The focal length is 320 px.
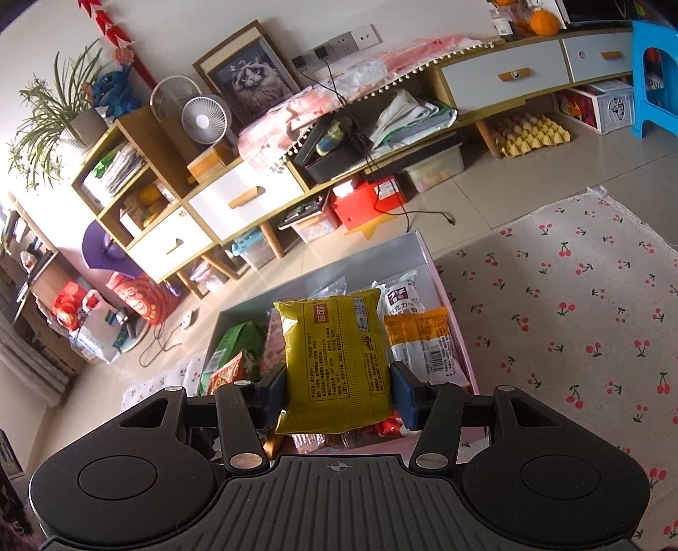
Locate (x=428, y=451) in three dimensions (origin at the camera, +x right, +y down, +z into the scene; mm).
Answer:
(19, 34, 60)

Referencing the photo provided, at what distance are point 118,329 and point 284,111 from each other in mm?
1458

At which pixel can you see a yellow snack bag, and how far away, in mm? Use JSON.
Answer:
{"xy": [334, 360], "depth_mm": 129}

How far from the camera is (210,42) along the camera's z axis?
79.8 cm

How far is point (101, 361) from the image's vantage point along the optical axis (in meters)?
1.587

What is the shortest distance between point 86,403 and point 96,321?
1.890 ft

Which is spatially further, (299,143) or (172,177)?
(172,177)

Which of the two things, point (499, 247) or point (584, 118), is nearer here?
point (499, 247)

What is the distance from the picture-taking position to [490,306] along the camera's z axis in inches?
9.76

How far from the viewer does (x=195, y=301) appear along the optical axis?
131.6 cm

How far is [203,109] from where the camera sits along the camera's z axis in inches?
33.50

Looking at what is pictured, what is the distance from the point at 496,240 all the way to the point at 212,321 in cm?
108.3

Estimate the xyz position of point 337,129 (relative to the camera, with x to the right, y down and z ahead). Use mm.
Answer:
(-9, -459, 813)

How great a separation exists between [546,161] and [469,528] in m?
1.098

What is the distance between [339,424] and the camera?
11.9 centimetres

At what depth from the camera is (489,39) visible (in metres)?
0.644

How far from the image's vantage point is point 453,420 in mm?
72

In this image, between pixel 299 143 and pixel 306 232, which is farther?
pixel 306 232
